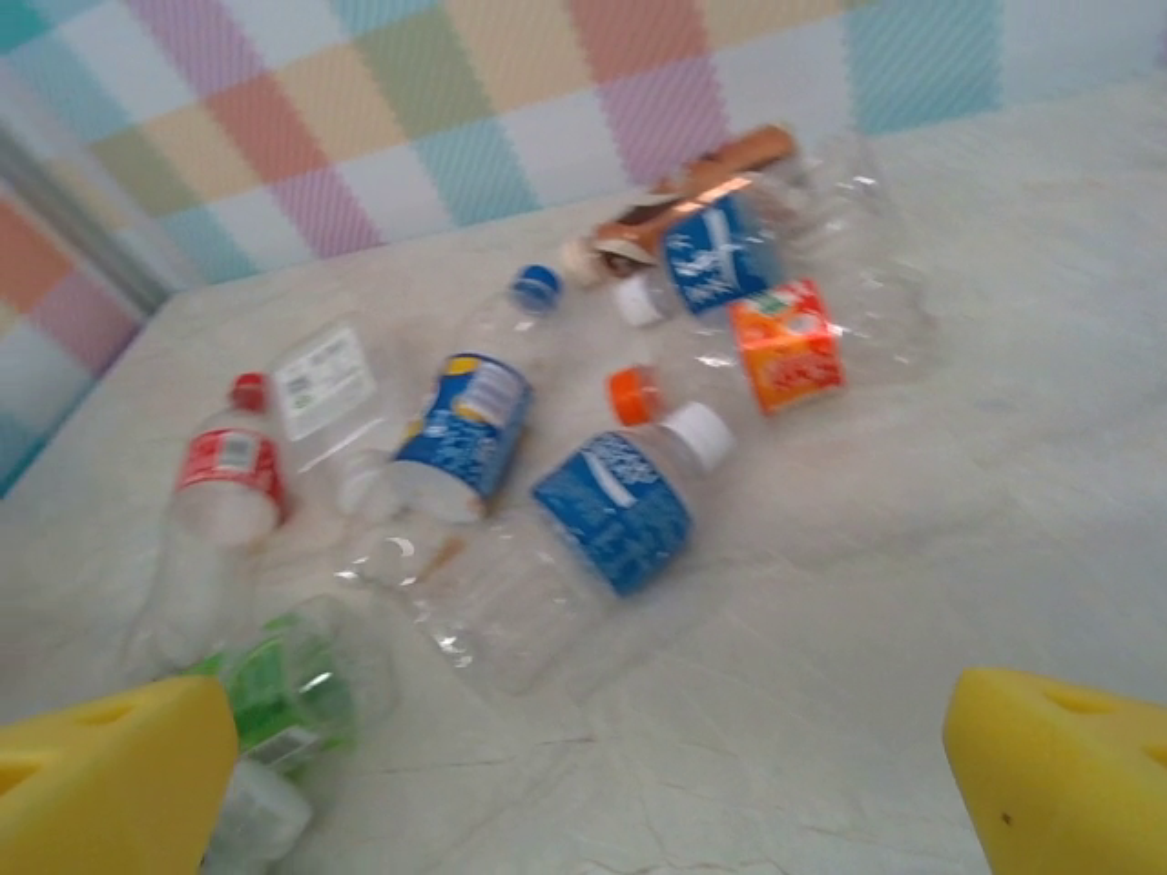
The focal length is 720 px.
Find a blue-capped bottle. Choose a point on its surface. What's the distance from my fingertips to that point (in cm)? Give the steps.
Where the fingertips would meet: pixel (586, 709), depth ≈ 9.3 cm
Blue-capped bottle: pixel (451, 463), depth ≈ 36.4 cm
Forward = object depth - fingertip depth = 36.4 - 9.3 = 27.1 cm
Right of the fingertips ≈ -6.4 cm
Down from the fingertips ≈ -2.3 cm
Distance = sqrt(forward^2 + right^2 + down^2) = sqrt(27.1^2 + (-6.4)^2 + (-2.3)^2) = 27.9 cm
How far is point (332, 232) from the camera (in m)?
0.71
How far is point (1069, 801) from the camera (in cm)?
7.1
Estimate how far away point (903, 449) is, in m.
0.33
